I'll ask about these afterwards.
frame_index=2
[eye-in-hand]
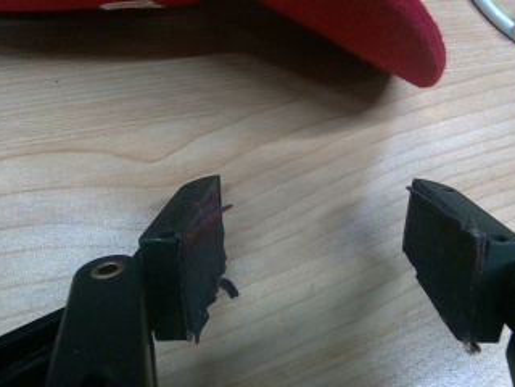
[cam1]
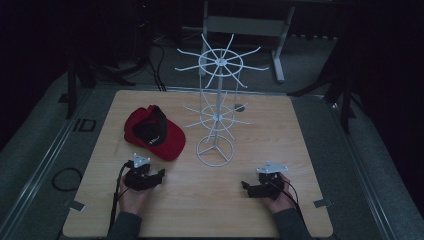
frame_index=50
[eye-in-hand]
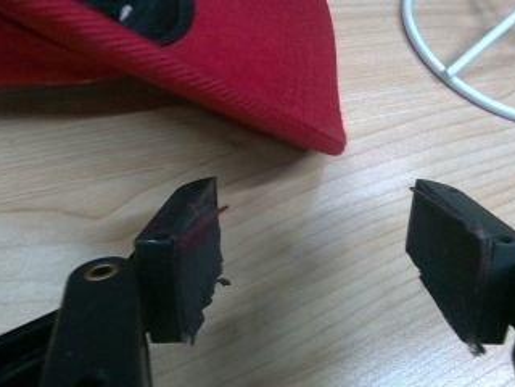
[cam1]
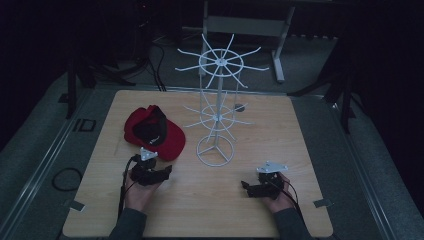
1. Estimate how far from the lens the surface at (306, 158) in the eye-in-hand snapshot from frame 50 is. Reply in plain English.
About 15.4 cm.
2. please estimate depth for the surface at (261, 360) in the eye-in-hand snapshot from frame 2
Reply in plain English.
Close to 9.4 cm.
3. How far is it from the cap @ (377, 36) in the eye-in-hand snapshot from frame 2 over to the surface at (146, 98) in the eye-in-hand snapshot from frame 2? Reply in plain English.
I'd say 8.4 cm.
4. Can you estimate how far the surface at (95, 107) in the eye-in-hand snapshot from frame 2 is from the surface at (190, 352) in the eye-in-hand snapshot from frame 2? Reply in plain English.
9.0 cm
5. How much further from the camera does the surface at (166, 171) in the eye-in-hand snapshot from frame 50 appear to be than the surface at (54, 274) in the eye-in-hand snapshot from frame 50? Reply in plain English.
I'd say 2.1 cm.
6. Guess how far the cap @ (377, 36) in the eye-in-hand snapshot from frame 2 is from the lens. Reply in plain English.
Roughly 9.0 cm.
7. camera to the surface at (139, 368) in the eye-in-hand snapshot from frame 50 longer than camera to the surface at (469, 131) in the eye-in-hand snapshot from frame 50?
No.
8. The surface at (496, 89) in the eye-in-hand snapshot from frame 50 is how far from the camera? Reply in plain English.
Estimated at 18.4 cm.
